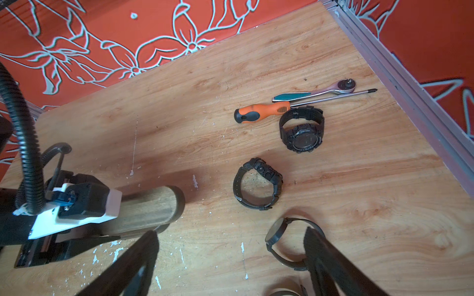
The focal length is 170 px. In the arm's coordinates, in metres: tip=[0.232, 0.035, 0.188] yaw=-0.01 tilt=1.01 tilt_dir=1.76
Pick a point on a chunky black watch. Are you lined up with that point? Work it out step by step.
Chunky black watch: at (255, 163)
Where the gripper would land if lowered vertically: (266, 243)
Offset right in the picture ≈ -0.005 m
Offset up in the picture ≈ 0.100 m
Picture right, in the arm's axes = (cos(yaw), sin(yaw)) = (cos(-0.01), sin(-0.01)) = (1.000, -0.010)
Picture up, in the arm's axes = (-sin(yaw), cos(yaw)) = (0.010, 1.000)
Move = offset right × picture right + offset up × picture up = -0.005 × (1.000, -0.010) + 0.100 × (0.010, 1.000) = (-0.004, 0.100) m
Goal = tip + move = (0.232, 0.035) + (-0.004, 0.100) = (0.228, 0.135) m
Distance to move = √((-0.004)² + 0.100²) = 0.100 m
Lined up (within 0.02 m)? 0.100 ≥ 0.02, so no
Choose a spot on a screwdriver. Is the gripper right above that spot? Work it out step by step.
Screwdriver: at (252, 113)
Where the gripper would land if lowered vertically: (266, 243)
Offset right in the picture ≈ -0.008 m
Offset up in the picture ≈ 0.208 m
Picture right, in the arm's axes = (cos(yaw), sin(yaw)) = (cos(-0.01), sin(-0.01)) = (1.000, -0.010)
Picture up, in the arm's axes = (-sin(yaw), cos(yaw)) = (0.010, 1.000)
Move = offset right × picture right + offset up × picture up = -0.008 × (1.000, -0.010) + 0.208 × (0.010, 1.000) = (-0.006, 0.208) m
Goal = tip + move = (0.232, 0.035) + (-0.006, 0.208) = (0.226, 0.243) m
Distance to move = √((-0.006)² + 0.208²) = 0.208 m
Lined up (within 0.02 m)? 0.208 ≥ 0.02, so no
